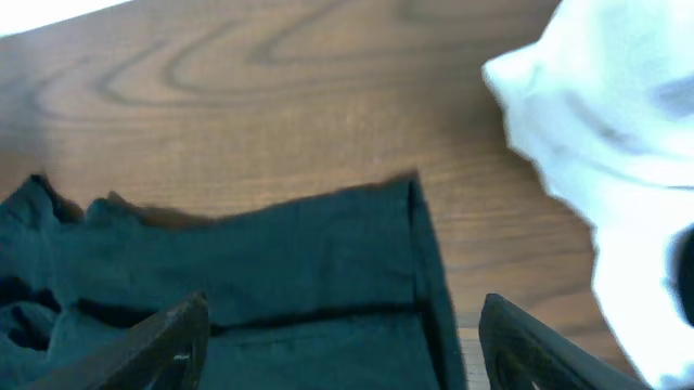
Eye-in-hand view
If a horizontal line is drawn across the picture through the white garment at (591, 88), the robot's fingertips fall below it.
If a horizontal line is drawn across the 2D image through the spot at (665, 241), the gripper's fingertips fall below it.
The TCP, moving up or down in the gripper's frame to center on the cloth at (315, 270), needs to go 0.094 m down.
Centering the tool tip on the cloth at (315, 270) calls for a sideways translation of 0.023 m left.
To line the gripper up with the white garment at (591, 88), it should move 0.126 m right and 0.046 m up.
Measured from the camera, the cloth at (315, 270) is 0.268 m away.
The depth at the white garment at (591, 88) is 0.178 m.
